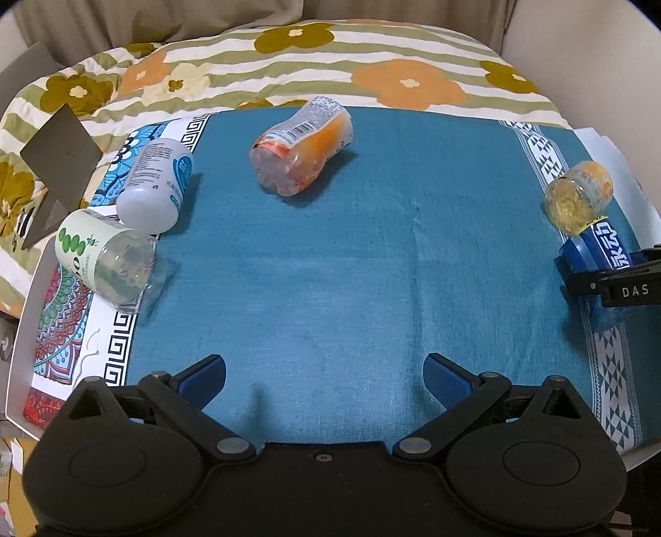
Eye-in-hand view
the spot at [493, 72] depth (from camera)	0.672 metres
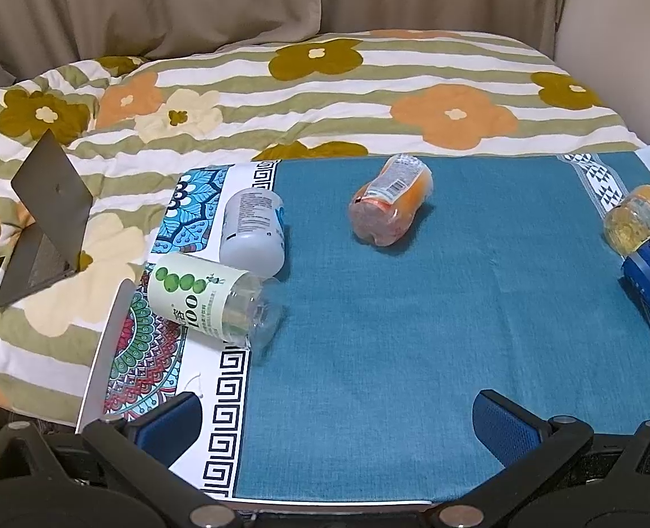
the spot at [630, 305] depth (from camera)	0.339 metres
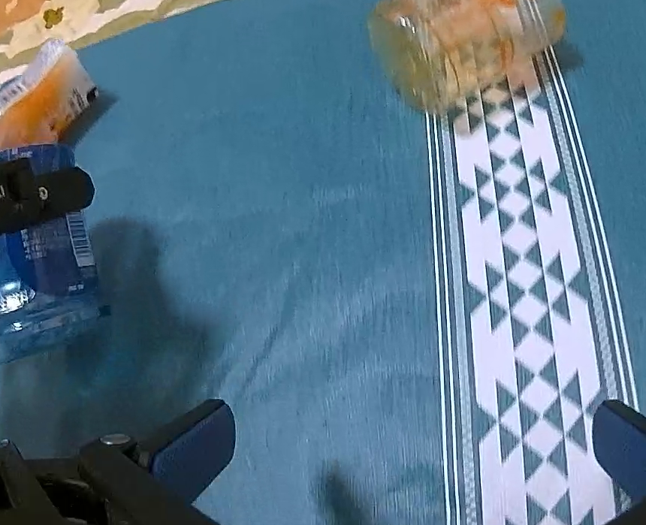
the spot at [349, 126] depth (from camera)	0.274 metres
